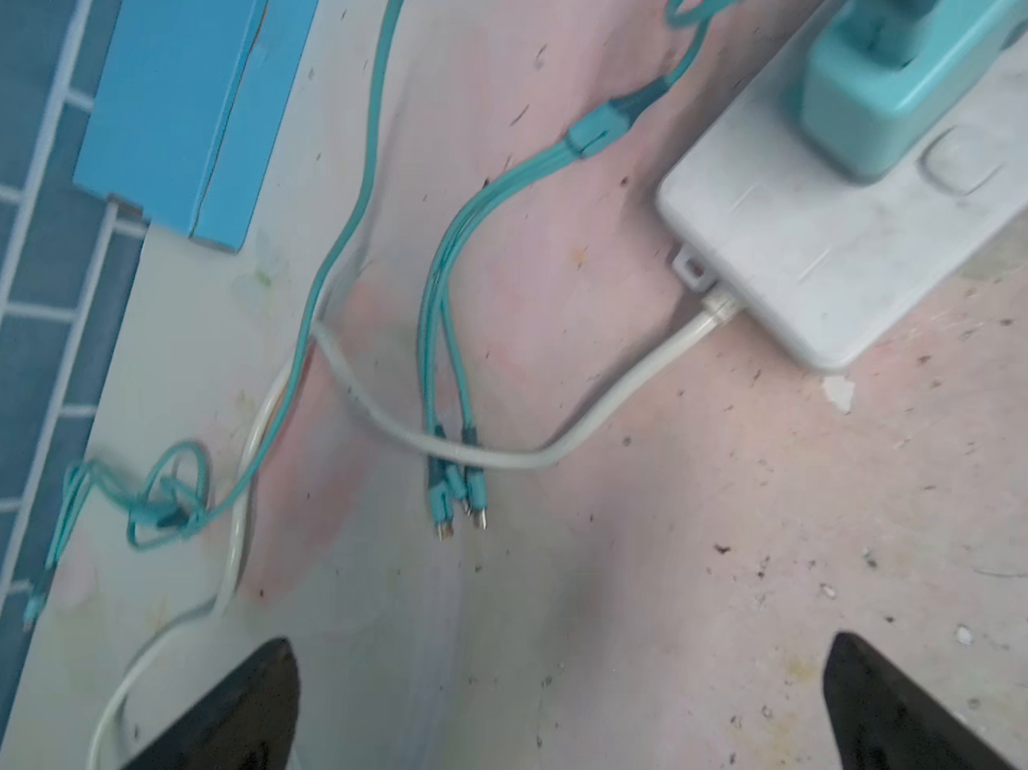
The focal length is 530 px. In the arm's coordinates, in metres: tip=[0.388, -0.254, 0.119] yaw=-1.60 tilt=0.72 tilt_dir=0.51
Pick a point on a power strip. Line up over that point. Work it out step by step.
Power strip: pixel (828, 252)
Going straight down, the gripper lands at: (680, 533)
Gap right in the picture ≈ 0.051 m
Gap up in the picture ≈ 0.082 m
Picture right, in the arm's axes = (cos(yaw), sin(yaw)) = (cos(-1.60), sin(-1.60)) = (-0.029, -1.000)
Picture up, in the arm's axes = (-sin(yaw), cos(yaw)) = (1.000, -0.029)
Move = gap right × picture right + gap up × picture up = 0.051 × (-0.029, -1.000) + 0.082 × (1.000, -0.029) = (0.081, -0.053) m
Target = tip + move = (0.388, -0.254) + (0.081, -0.053) = (0.469, -0.307) m
Length of the move = √(0.081² + (-0.053)²) = 0.097 m
Already lined up (within 0.02 m)? 0.097 ≥ 0.02, so no
